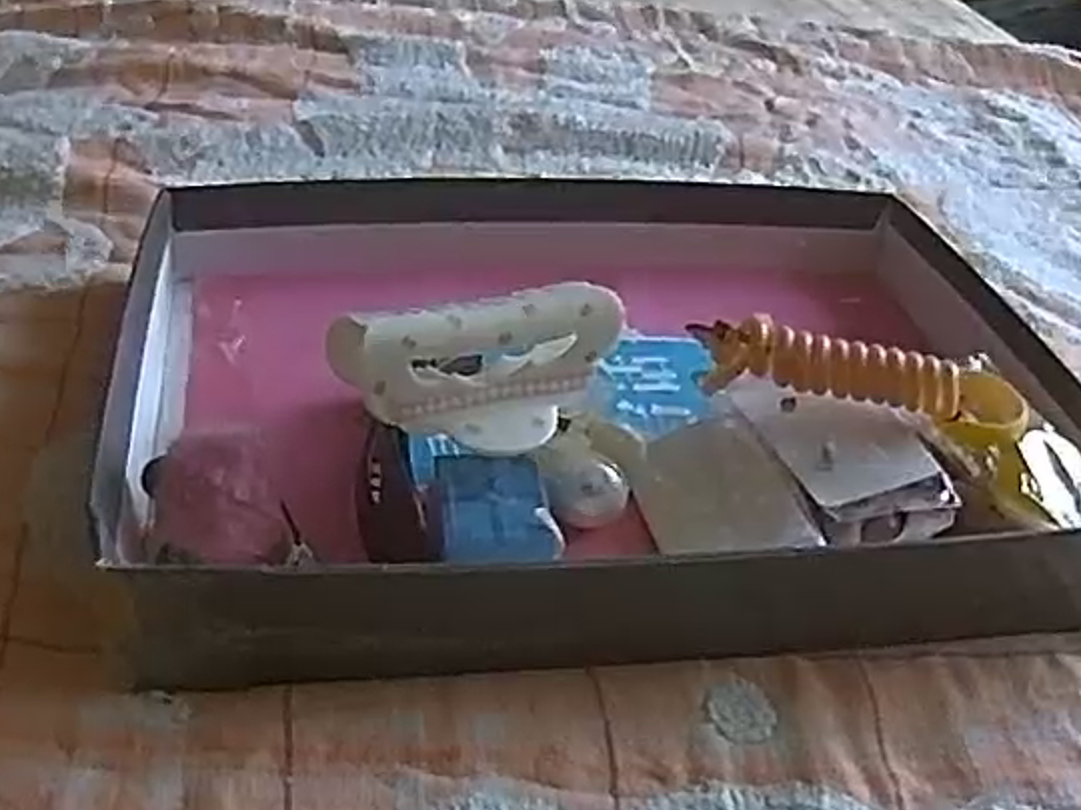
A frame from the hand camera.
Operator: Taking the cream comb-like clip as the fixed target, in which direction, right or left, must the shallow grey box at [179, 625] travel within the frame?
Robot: Right.
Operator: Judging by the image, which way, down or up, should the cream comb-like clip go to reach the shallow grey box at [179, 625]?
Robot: Down.
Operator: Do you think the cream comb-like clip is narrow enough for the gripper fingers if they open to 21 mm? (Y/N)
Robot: N.
